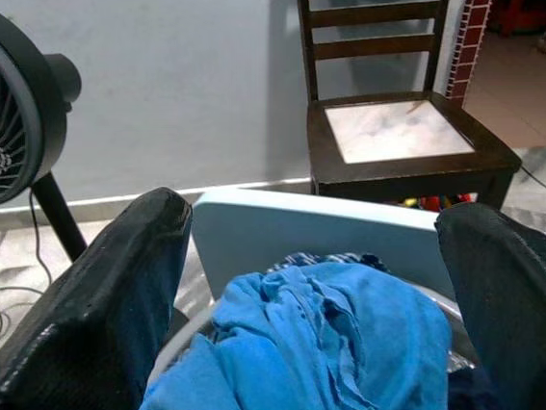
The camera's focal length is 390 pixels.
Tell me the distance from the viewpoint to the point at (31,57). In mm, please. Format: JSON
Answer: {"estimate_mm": 474}
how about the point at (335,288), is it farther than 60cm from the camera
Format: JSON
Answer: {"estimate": false}
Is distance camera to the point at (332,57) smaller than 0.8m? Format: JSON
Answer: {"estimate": false}
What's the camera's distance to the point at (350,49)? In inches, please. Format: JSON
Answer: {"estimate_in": 39.2}
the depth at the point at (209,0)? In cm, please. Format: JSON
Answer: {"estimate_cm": 98.7}
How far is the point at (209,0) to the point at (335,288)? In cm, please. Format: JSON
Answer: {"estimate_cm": 93.3}
